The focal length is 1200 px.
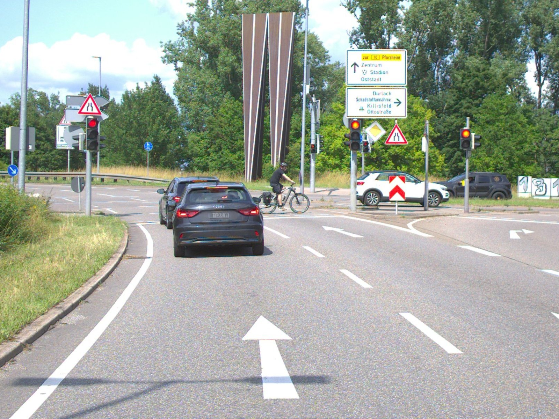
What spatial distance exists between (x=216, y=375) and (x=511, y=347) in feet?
9.61

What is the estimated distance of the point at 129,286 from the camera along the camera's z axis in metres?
16.6

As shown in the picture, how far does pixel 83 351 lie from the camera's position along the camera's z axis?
411 inches

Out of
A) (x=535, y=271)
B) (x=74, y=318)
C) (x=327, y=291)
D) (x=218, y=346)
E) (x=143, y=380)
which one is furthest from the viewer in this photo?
(x=535, y=271)

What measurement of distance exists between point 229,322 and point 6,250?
24.1 ft

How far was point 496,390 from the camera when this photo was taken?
8.67 m

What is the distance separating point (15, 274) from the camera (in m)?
16.2

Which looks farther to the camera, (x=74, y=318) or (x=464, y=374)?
(x=74, y=318)

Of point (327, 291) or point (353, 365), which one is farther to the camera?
point (327, 291)

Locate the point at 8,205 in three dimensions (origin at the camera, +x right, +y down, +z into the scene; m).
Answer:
(-4.68, -0.07, 20.69)

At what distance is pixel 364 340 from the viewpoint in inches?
442

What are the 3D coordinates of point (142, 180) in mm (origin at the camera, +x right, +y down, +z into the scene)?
(-8397, -1758, 73596)

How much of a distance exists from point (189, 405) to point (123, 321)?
4784mm

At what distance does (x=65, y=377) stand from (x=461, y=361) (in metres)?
3.21

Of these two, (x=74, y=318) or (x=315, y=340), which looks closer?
(x=315, y=340)

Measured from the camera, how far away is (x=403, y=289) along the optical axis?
1591 centimetres

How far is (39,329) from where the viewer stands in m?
11.4

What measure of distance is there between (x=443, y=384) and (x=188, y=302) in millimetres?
6255

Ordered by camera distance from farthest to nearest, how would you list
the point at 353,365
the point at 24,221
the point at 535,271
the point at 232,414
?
the point at 24,221 > the point at 535,271 > the point at 353,365 > the point at 232,414

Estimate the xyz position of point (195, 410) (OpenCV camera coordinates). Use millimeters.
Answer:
(-554, 1315, 7909)

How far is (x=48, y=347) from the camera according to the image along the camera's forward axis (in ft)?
34.9

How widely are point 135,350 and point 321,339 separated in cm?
179

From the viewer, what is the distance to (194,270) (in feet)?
63.0
